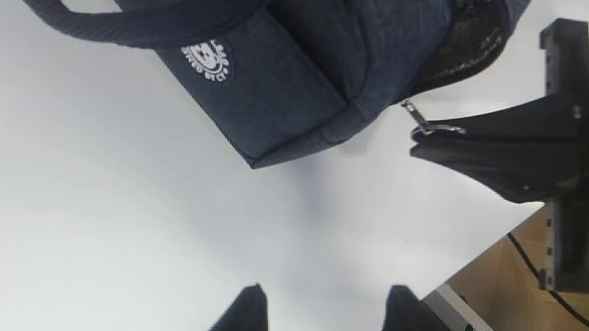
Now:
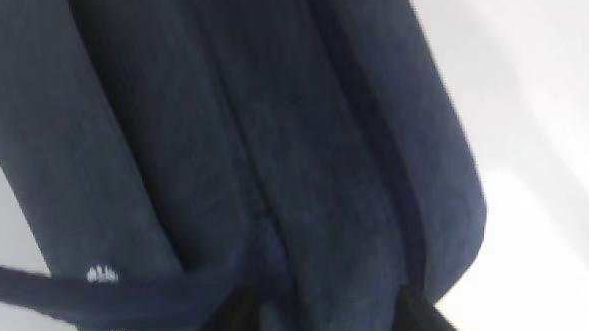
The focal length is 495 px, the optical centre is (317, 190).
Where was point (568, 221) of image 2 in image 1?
out of view
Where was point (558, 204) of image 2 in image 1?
out of view
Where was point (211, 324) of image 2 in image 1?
on the gripper
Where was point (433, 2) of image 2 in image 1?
out of view
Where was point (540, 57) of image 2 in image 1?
out of view
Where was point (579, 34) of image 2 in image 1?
out of view
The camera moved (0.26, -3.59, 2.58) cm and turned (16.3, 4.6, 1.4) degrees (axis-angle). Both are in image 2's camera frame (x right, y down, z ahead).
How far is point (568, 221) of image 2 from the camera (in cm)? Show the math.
Match in image 1: out of view, so can't triangulate
Depth by eye ≈ 44.8 cm
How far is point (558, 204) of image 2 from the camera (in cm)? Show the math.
Match in image 1: out of view, so can't triangulate
Depth by eye ≈ 44.7 cm
